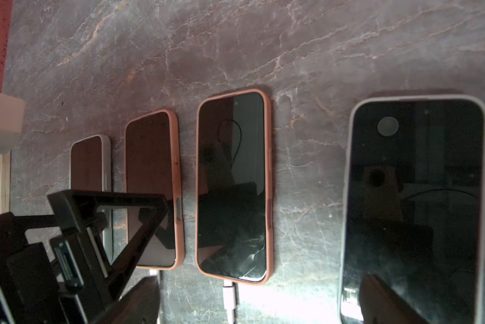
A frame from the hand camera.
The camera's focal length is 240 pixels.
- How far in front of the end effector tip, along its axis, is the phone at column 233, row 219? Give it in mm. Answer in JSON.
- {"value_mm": 100}
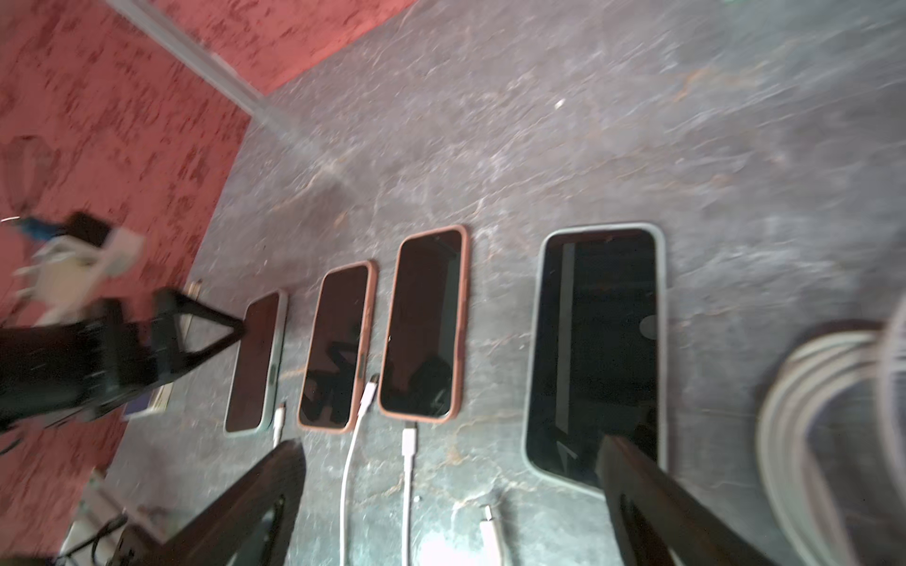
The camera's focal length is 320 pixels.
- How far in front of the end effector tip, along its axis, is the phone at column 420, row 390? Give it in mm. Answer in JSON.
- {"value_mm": 124}
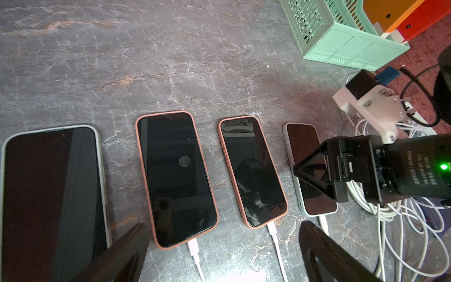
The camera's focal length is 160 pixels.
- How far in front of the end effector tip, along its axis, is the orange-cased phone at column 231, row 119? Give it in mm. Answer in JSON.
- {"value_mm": 174}
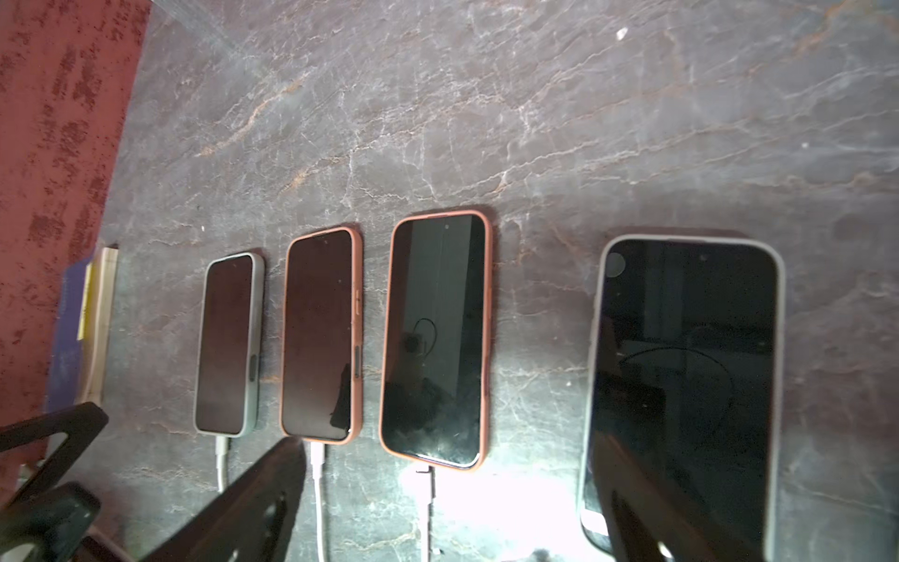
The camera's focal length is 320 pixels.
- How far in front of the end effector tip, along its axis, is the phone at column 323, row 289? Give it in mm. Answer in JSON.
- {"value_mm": 161}
